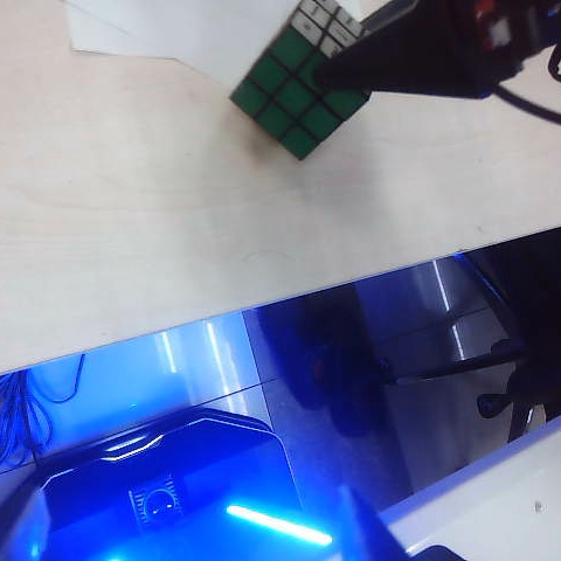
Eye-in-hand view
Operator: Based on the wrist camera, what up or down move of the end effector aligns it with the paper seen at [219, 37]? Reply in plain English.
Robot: Estimate: 51 millimetres up.
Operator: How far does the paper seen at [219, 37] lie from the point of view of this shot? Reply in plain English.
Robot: The camera is 343 millimetres from the paper seen at [219, 37].
